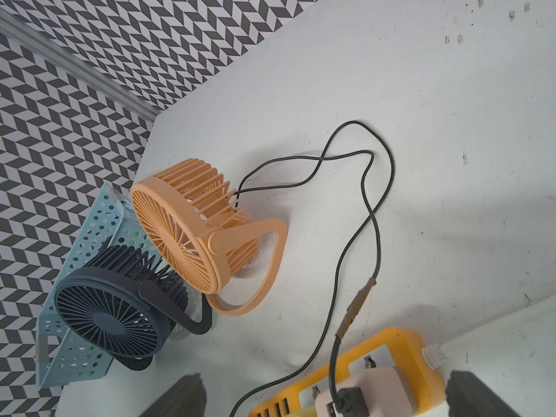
Query: What's the 3D distance the spot at pixel x=285, y=203 to the spot at pixel x=356, y=362 (millimetres)? Number only.
Result: 183
Query: So how far away from us is the spot at pixel x=291, y=366 in this picture (millimetres)? Number only.
Result: 247
Query: depth of the spot at pixel x=376, y=365
Use millimetres. Number only.
Result: 175
Query: Under 90 mm from the camera, the spot at pixel x=356, y=362? (Y/N)
Result: N
Query: How far from the camera would you say the spot at pixel x=285, y=203 is (millimetres)? Number only.
Result: 326
Query: Estimate how far from the lens the spot at pixel x=550, y=57 is. Use millimetres. Number only.
Result: 193
